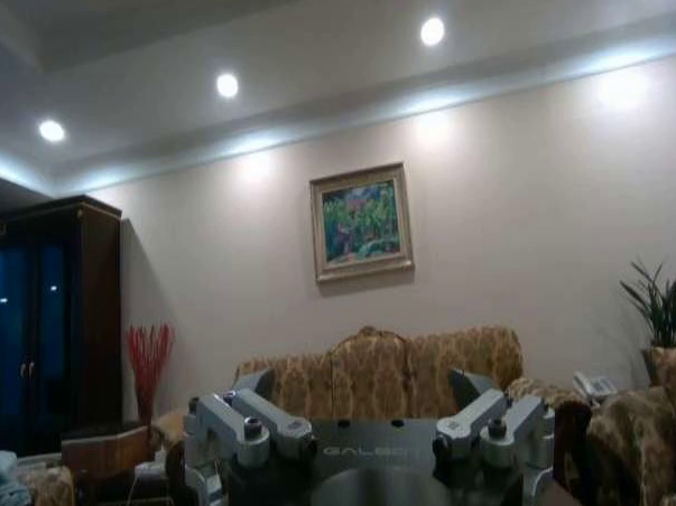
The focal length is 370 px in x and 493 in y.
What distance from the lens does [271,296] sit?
10.046ft

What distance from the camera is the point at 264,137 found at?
325.9 cm

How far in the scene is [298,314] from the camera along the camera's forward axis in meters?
3.002

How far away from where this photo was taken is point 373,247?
296.5 cm

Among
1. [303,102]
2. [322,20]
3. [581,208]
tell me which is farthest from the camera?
[303,102]

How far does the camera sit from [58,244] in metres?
2.999

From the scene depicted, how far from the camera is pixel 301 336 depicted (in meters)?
2.973

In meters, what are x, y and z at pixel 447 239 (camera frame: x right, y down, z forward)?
(0.868, -0.083, 2.877)

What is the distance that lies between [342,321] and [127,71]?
208.1 centimetres

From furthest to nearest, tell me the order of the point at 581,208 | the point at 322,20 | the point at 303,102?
the point at 303,102
the point at 581,208
the point at 322,20

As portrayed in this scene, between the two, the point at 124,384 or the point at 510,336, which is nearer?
the point at 510,336

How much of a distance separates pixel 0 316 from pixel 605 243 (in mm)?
4805

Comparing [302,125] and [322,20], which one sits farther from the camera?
[302,125]

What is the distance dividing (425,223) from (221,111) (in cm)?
185.7

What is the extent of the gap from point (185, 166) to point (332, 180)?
1.396 meters

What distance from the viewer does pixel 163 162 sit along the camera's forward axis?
340.7 cm

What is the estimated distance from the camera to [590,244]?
269.0 cm

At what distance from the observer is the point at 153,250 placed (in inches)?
130.56

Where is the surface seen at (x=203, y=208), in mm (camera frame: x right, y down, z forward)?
(-1205, -297, 3282)

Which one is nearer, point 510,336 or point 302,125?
point 510,336

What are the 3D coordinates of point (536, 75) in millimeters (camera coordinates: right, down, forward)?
(1602, -1076, 2922)

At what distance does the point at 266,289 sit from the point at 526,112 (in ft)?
7.799

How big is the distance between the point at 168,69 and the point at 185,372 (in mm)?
1812
